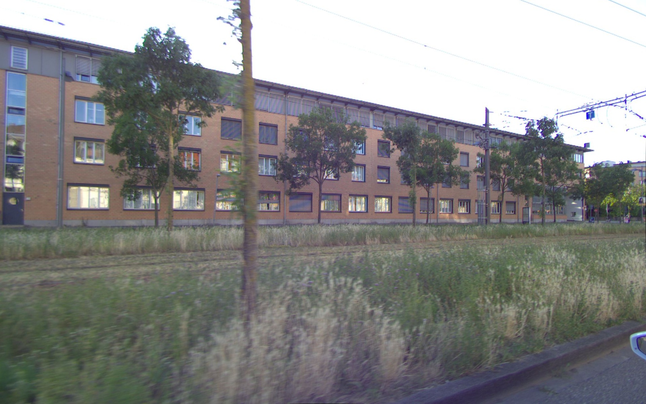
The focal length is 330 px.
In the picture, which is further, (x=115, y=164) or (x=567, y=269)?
(x=115, y=164)

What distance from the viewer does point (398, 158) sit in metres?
37.3

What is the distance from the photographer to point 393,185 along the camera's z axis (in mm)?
42143

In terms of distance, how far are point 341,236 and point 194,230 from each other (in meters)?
5.65

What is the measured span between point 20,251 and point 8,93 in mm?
25135

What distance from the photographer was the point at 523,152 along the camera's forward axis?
24.6m

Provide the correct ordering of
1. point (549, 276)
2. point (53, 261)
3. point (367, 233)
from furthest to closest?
point (367, 233) > point (53, 261) > point (549, 276)

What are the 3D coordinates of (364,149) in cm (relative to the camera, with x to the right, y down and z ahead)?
(476, -630, 3993)

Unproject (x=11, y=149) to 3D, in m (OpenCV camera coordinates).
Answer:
(-23.17, -3.89, 24.44)

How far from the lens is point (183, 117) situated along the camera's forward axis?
14124mm

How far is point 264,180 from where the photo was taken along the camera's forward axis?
3374 cm

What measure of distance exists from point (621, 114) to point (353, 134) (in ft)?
55.9

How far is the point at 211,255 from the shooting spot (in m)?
8.98

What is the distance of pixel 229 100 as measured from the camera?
303 centimetres

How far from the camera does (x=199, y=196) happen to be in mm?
31249

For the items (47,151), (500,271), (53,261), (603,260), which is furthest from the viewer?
(47,151)

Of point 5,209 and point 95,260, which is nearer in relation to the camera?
point 95,260

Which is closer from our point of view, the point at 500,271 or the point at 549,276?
the point at 549,276

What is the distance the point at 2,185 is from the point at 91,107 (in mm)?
8177

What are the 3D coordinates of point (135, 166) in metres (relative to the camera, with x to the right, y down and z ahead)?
(-13.83, -2.66, 24.10)

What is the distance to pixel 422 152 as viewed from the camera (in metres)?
34.4

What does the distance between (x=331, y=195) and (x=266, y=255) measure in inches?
1142

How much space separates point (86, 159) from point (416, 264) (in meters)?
29.7
